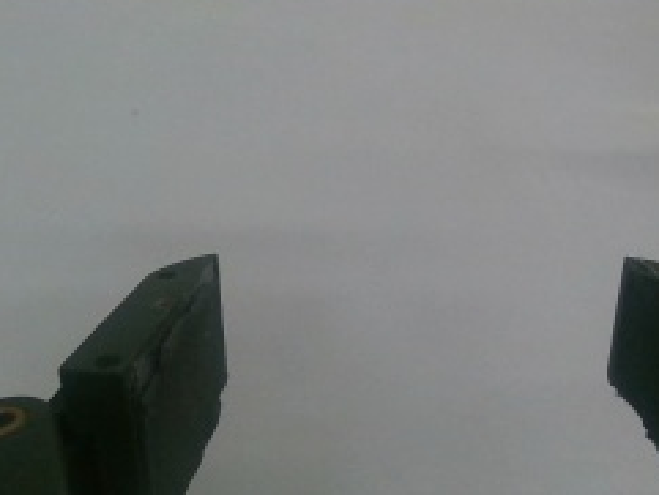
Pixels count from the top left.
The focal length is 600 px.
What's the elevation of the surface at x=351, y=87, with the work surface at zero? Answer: 0.0 inches.
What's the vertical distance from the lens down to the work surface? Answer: 5.4 inches.
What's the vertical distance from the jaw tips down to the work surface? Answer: 2.0 inches.
